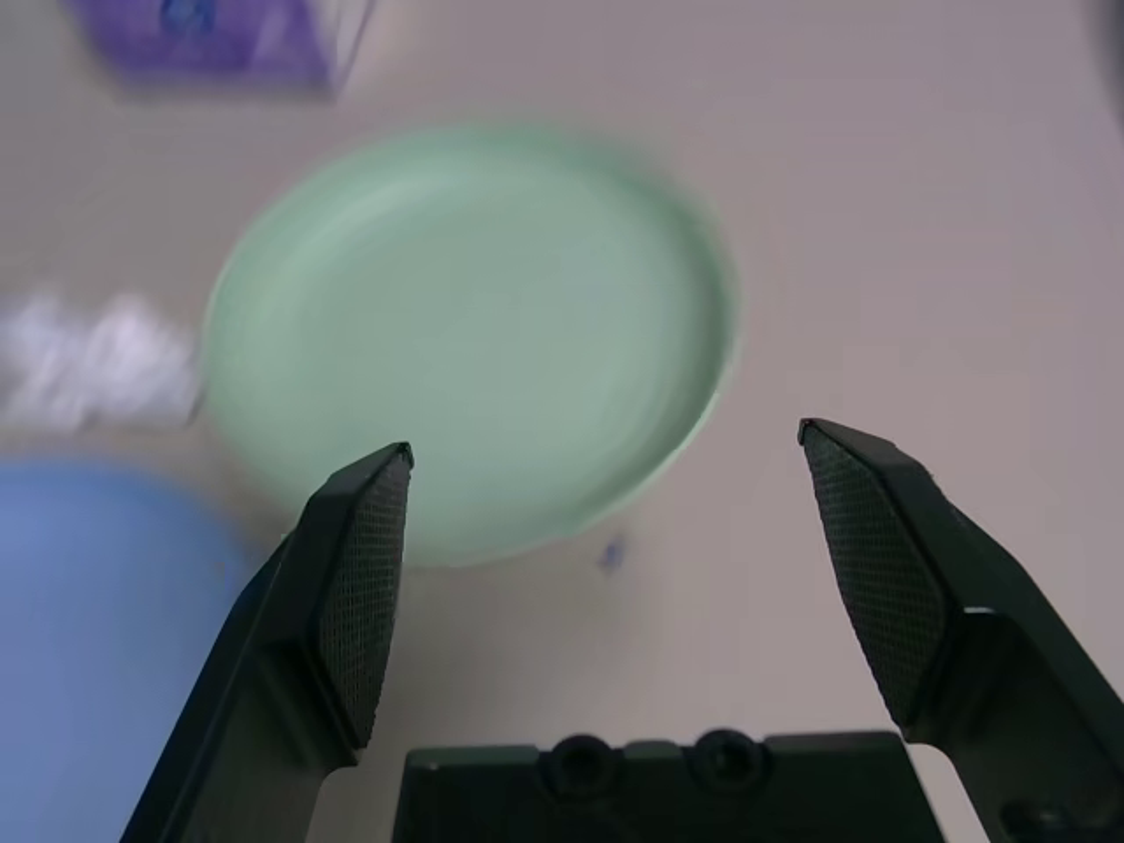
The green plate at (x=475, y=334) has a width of 18.7 centimeters.
